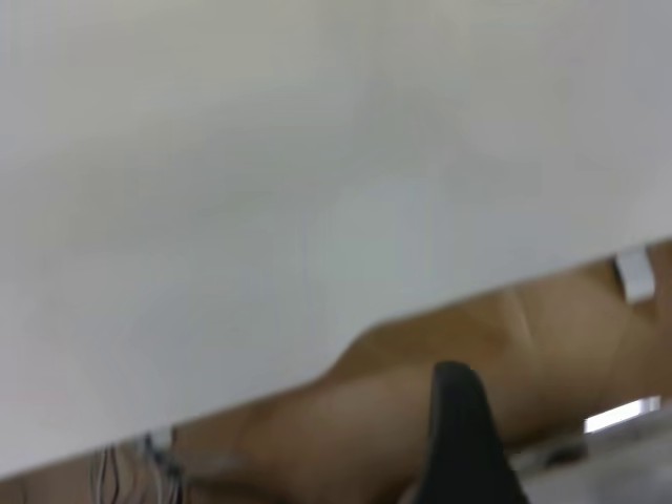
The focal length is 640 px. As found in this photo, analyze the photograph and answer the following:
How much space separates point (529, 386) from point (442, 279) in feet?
0.465

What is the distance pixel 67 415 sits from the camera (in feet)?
1.351

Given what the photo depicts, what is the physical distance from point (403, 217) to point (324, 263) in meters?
0.065

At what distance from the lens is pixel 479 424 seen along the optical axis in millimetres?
101

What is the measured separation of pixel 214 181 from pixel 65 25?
0.500ft

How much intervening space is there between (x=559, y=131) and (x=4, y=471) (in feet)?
1.440

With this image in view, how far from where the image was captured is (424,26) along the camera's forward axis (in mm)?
481

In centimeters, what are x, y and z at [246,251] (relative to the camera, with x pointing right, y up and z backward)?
(-6.7, 0.6, -44.2)

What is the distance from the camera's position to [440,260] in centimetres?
45.3

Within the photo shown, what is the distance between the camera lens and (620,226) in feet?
1.541

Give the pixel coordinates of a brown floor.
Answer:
(546, 347)

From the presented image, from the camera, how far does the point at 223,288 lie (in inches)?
17.15

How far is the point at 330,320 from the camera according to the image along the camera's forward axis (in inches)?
17.27

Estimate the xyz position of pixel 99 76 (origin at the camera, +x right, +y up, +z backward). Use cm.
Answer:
(-17.1, 12.9, -45.5)

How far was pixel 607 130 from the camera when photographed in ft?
1.576
